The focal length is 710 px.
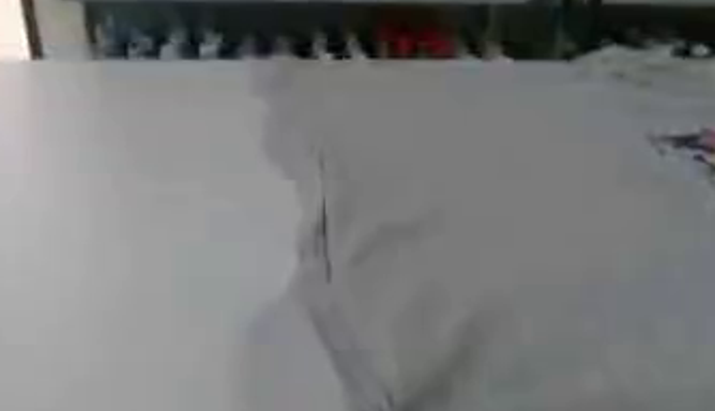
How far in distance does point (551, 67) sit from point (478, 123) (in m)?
0.176

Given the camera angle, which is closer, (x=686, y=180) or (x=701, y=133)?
(x=686, y=180)

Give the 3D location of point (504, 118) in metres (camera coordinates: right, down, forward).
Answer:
(0.109, -0.063, 0.537)

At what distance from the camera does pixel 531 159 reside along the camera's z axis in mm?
473

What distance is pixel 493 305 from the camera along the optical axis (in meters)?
0.316

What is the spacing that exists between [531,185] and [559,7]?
1.025m

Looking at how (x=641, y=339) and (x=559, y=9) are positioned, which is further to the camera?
(x=559, y=9)

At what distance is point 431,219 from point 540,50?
114.6cm

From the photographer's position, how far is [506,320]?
30.7cm

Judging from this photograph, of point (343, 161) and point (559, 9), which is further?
point (559, 9)

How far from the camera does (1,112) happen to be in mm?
519

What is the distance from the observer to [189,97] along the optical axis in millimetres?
561

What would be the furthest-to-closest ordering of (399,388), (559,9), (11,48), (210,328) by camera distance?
(11,48), (559,9), (210,328), (399,388)

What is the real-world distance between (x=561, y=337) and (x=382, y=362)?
0.264 ft

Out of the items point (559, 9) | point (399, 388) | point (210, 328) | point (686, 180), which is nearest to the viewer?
point (399, 388)

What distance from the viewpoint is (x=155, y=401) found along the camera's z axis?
0.258m

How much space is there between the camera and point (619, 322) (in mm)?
311

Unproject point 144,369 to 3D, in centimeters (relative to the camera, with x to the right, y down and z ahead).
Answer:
(-8.5, 6.5, 27.5)

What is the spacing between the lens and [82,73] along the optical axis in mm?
604

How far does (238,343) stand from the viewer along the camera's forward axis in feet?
0.956

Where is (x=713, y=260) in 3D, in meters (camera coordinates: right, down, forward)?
(0.183, 0.029, 0.364)

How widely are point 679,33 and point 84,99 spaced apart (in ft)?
4.821

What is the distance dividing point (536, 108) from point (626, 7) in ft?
4.004
